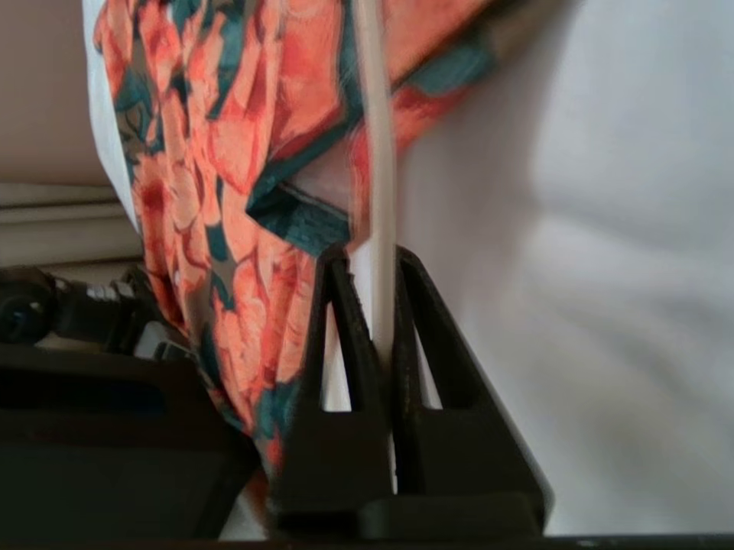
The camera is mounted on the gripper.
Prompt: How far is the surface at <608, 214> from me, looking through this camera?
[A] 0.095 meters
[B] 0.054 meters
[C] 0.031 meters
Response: [A]

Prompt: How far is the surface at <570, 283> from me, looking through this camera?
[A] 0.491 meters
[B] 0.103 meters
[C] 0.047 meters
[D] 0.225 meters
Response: [B]

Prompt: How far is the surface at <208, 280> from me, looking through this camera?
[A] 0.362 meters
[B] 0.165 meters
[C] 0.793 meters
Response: [A]

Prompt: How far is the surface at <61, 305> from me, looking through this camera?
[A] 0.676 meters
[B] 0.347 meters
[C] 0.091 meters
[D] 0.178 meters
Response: [A]

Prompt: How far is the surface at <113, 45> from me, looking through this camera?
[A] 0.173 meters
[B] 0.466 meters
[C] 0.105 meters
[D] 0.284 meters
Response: [B]

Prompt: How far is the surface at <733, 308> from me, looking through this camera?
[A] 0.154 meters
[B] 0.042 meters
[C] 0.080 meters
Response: [C]

